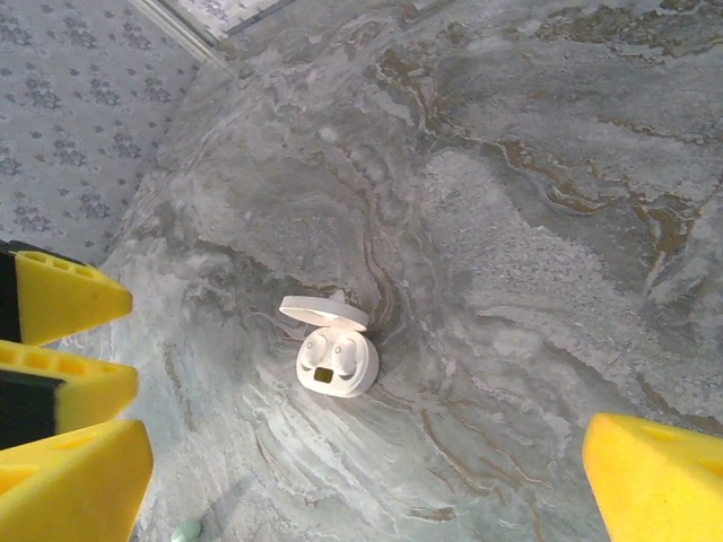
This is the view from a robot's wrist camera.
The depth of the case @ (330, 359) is 270 millimetres.
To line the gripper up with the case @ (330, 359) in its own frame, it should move 20 millimetres left and 92 millimetres down.
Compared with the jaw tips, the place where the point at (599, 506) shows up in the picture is lower.
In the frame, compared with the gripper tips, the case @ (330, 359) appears higher.
